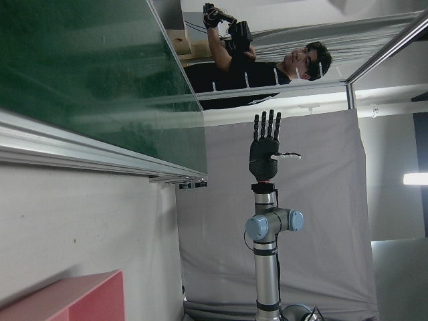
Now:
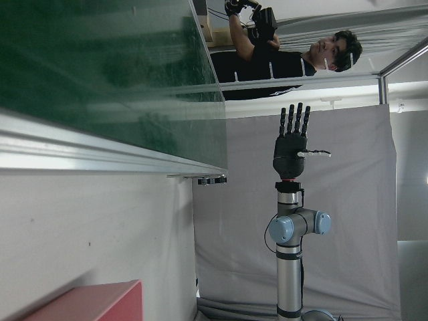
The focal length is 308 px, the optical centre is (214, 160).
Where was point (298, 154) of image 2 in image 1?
[271, 157]
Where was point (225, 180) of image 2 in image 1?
[205, 184]
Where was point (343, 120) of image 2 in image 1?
[315, 124]
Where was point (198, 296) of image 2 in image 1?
[184, 300]
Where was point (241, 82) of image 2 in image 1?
[219, 91]
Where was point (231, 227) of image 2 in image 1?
[214, 230]
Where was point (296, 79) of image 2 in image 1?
[271, 88]
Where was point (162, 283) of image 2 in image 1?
[147, 284]
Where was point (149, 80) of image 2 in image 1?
[119, 91]
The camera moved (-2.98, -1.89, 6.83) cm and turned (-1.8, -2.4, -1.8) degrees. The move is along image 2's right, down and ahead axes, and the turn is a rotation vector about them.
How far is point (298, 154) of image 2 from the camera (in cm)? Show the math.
In image 1: (271, 157)
Lens distortion: small
With the camera's turn undone = (271, 157) rotated by (1.8, 2.4, 1.8) degrees = (285, 149)
Shift in x = 285 − 298 = -13 px
Pixels from centre = 285 − 214 = 71 px
Depth = (focal length × move right − pixels from centre × move ahead) ÷ shift = (308 × (-2.98) − 71 × 6.83) ÷ (-13) = (-917.84 − 484.93) ÷ (-13) = -1402.77 ÷ (-13) = 107.9 cm
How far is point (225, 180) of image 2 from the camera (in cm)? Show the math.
In image 1: (205, 184)
Lens distortion: small
With the camera's turn undone = (205, 184) rotated by (1.8, 2.4, 1.8) degrees = (217, 174)
Shift in x = 217 − 225 = -8 px, too small to triangulate
Depth by eye ≈ 120.3 cm
